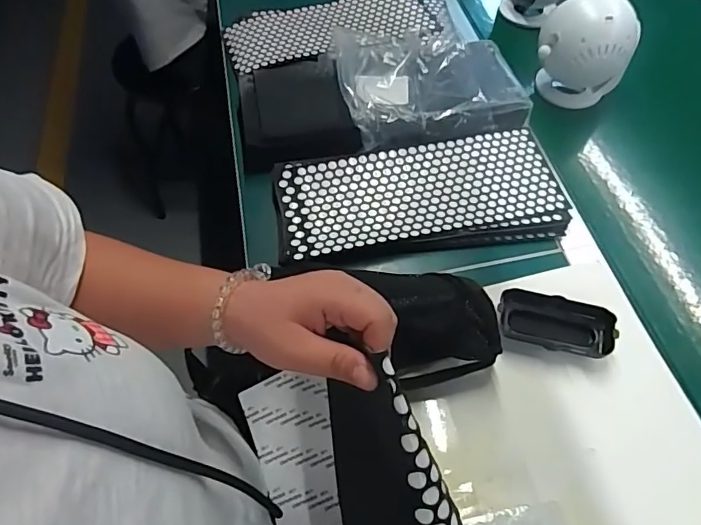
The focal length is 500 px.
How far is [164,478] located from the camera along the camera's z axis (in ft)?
0.75

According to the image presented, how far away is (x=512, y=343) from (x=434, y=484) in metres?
0.25

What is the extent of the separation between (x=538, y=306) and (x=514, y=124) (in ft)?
0.81

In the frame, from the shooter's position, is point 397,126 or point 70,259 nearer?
point 70,259

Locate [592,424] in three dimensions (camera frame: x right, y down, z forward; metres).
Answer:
(0.223, 0.149, 0.450)

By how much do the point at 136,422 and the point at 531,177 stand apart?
51.4 cm

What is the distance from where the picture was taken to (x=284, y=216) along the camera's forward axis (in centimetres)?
57.9

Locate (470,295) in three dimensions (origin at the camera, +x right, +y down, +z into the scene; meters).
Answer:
(0.106, 0.029, 0.435)

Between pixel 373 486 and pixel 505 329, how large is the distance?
24.7cm

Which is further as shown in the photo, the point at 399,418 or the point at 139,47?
the point at 139,47

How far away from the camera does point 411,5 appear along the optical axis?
81.1cm

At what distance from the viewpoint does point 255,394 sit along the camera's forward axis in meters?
0.46

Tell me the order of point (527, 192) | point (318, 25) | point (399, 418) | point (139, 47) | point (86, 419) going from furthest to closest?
point (139, 47) → point (318, 25) → point (527, 192) → point (399, 418) → point (86, 419)

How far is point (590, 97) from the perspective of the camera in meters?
0.70

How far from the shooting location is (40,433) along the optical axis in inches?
7.89

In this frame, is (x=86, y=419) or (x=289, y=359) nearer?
(x=86, y=419)

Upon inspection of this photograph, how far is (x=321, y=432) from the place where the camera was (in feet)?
1.42

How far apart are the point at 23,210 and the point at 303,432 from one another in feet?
0.89

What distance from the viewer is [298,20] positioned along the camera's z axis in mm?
795

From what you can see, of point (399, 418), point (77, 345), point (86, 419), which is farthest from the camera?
point (399, 418)

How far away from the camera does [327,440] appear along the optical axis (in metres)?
0.43

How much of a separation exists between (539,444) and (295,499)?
22.1 centimetres

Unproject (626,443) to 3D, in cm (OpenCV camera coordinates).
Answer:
(24.9, 16.3, 44.1)
